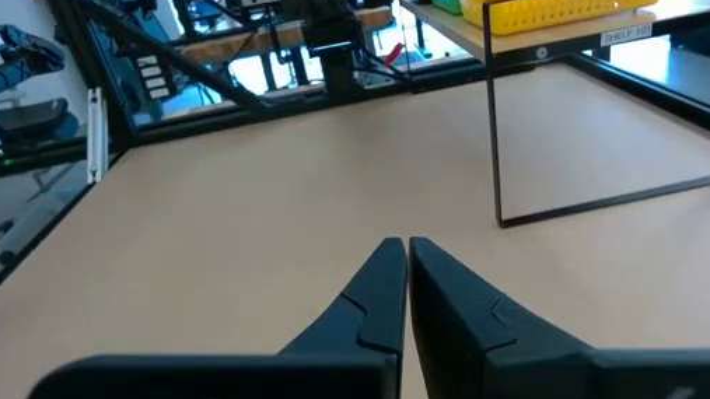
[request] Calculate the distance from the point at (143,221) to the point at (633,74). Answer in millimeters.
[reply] Straight line: 631 mm.
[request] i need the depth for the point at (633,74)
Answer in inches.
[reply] It's roughly 22.4 in from the lens.
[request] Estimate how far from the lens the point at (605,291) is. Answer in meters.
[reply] Estimated at 0.299 m.
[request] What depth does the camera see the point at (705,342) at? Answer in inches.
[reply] 10.0 in from the camera.
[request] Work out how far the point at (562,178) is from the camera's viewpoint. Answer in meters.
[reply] 0.426 m.
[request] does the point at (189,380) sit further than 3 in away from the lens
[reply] No
